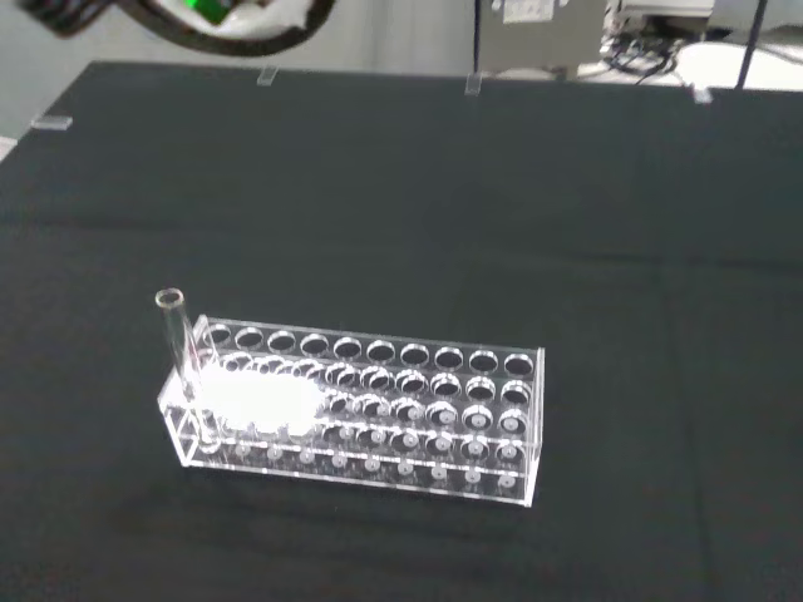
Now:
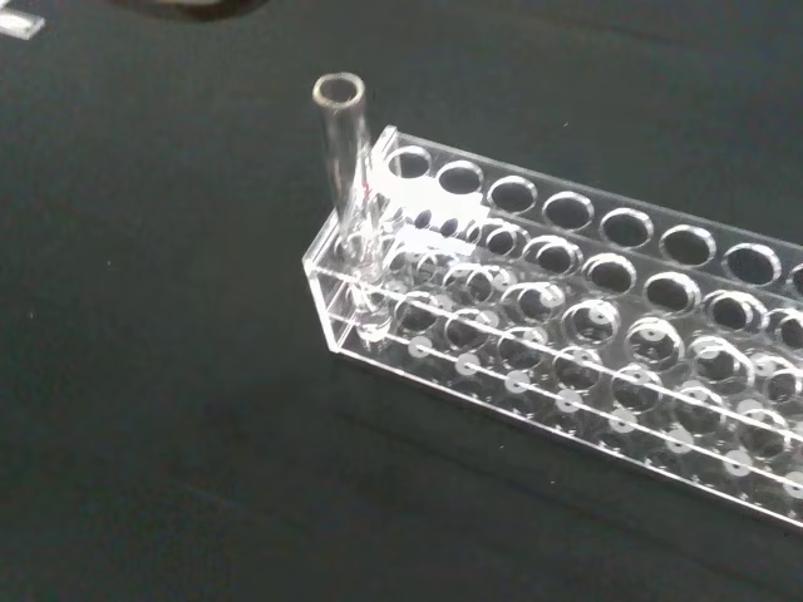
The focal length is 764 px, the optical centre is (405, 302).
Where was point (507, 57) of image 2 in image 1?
[276, 263]
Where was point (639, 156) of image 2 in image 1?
[366, 311]
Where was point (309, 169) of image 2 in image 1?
[151, 354]
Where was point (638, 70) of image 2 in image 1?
[359, 261]
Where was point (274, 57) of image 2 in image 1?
[115, 286]
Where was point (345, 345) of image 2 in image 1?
[194, 457]
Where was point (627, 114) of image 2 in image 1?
[356, 288]
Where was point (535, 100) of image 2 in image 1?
[298, 288]
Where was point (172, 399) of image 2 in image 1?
[77, 517]
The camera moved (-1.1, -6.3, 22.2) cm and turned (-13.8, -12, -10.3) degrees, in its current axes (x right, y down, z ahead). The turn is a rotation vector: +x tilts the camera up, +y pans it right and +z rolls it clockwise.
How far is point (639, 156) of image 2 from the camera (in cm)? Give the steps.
Same point in image 1: (366, 311)
Lens distortion: small
With the camera's turn undone = (366, 311) rotated by (13.8, 12, 10.3) degrees = (544, 131)
Parallax in x = 544 - 639 = -95 px
Pixels from centre = 544 - 405 = 139 px
Depth = (focal length × move right - pixels from centre × move ahead) / parallax = (764 × (-1.1) - 139 × 22.2) / (-95) = (-840.4 - 3085.8) / (-95) = -3926.2 / (-95) = 41.3 cm
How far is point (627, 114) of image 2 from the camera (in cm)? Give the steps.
Same point in image 1: (356, 288)
Lens distortion: small
With the camera's turn undone = (356, 288) rotated by (13.8, 12, 10.3) degrees = (539, 105)
Parallax in x = 539 - 627 = -88 px
Pixels from centre = 539 - 405 = 134 px
Depth = (focal length × move right - pixels from centre × move ahead) / parallax = (764 × (-1.1) - 134 × 22.2) / (-88) = (-840.4 - 2974.8) / (-88) = -3815.2 / (-88) = 43.4 cm
